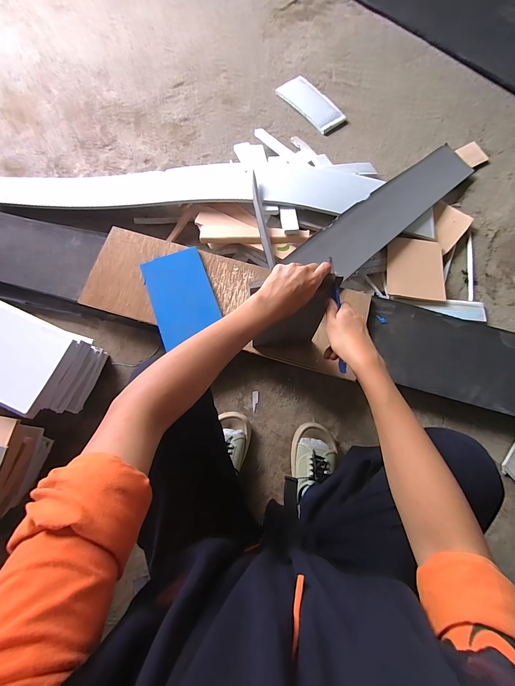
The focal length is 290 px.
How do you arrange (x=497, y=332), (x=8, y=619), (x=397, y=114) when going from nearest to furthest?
(x=8, y=619), (x=497, y=332), (x=397, y=114)

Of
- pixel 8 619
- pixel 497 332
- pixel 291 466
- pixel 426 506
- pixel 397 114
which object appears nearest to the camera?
pixel 8 619

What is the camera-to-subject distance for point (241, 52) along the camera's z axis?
1088mm

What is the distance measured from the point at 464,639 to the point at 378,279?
747mm

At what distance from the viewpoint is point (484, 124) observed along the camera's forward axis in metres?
1.008

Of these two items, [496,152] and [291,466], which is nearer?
[291,466]

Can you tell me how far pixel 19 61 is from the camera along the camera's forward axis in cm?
103.5

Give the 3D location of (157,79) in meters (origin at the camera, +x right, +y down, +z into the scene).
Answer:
(-0.347, -0.918, 1.025)

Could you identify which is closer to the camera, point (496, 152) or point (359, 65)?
point (496, 152)

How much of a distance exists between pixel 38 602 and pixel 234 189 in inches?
33.00

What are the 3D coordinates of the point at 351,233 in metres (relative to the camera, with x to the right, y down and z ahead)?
(0.243, -0.282, 0.762)

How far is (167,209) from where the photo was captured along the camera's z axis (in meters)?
0.861

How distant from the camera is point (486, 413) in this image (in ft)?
2.308

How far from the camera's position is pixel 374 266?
800 millimetres

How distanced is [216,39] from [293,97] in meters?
0.413

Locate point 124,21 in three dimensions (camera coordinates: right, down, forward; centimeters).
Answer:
(-50.3, -121.5, 111.4)

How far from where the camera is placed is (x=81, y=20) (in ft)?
3.605

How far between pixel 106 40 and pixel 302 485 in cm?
160.1

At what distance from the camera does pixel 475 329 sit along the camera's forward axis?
29.97 inches

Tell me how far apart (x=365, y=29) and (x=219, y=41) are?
1.880ft

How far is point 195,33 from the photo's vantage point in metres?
1.106

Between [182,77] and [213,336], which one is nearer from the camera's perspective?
[213,336]

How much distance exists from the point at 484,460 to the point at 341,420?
1.284 ft
